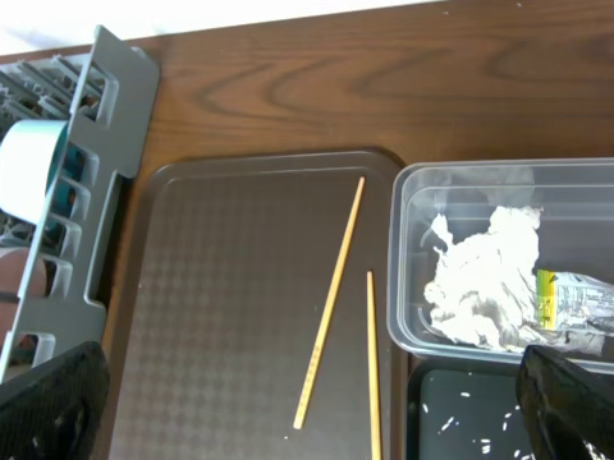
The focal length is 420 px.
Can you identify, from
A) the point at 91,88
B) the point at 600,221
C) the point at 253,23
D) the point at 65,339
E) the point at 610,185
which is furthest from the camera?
the point at 253,23

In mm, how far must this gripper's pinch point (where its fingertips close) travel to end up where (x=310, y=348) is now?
294

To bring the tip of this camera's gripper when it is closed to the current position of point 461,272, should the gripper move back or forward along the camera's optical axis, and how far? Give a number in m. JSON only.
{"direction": "forward", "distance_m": 0.247}

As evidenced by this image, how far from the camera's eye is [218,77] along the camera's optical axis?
508 millimetres

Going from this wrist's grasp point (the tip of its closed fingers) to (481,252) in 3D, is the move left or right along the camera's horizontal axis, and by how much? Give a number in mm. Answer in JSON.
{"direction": "right", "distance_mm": 143}

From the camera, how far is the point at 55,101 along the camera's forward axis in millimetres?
525

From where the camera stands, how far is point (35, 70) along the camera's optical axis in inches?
19.12

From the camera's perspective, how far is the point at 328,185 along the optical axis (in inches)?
16.61

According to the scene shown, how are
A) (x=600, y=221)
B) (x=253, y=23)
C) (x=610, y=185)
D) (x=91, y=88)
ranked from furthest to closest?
1. (x=253, y=23)
2. (x=91, y=88)
3. (x=600, y=221)
4. (x=610, y=185)

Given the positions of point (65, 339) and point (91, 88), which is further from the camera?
point (91, 88)

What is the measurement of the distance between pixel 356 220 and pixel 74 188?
0.29 meters

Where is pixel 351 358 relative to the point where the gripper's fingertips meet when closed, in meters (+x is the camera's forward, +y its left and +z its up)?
(0.273, -0.039, -0.079)

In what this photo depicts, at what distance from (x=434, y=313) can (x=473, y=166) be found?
0.12 m

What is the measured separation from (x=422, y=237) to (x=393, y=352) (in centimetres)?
10.3

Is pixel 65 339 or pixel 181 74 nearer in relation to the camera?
pixel 65 339

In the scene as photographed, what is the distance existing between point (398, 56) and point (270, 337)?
0.32m

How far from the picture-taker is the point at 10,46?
0.62m

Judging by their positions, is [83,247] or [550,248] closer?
[550,248]

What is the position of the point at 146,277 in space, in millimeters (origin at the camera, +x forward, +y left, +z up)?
(450, 174, -52)

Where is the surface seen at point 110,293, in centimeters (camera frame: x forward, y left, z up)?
(45.6, 21.6, -7.0)

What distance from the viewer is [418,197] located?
1.002ft

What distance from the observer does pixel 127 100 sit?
1.583ft

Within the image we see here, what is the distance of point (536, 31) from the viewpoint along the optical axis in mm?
412

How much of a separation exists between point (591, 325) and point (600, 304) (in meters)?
0.02

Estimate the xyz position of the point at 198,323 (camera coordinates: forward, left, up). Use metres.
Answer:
(0.417, 0.109, -0.094)

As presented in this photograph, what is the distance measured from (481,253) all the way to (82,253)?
38.4 cm

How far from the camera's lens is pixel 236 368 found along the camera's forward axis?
0.39m
